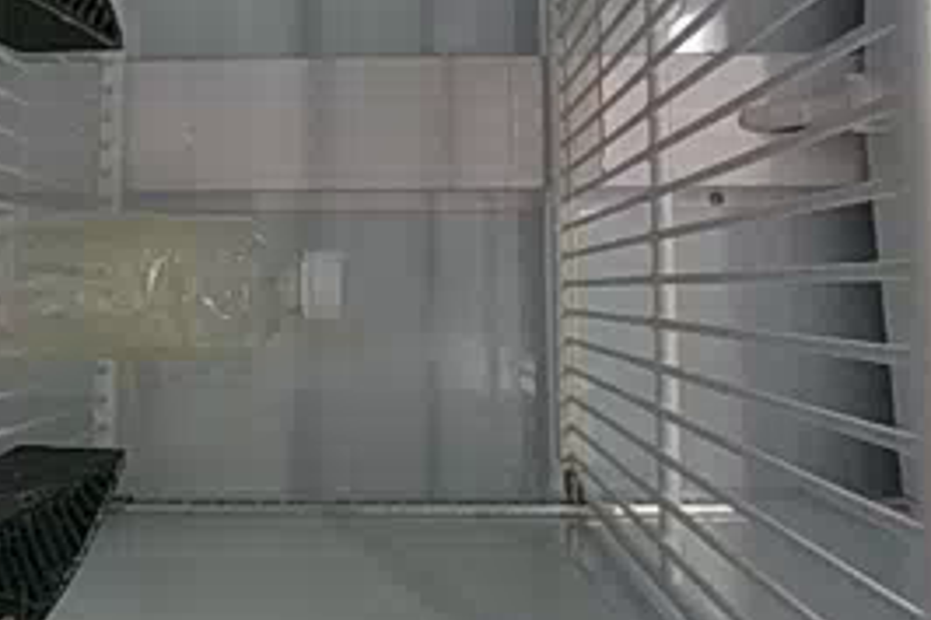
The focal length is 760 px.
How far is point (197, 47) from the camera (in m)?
0.496
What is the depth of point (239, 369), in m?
0.488
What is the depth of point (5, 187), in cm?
46.7
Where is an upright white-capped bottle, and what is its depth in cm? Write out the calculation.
Pixel: (159, 288)
Edges: (157, 218), (157, 359)
Size in the image = 359 - 218 = 141 px
Real size ≈ 5.9 cm
Depth = focal length * real size / size in the image = 760 * 5.9 / 141 = 31.8 cm
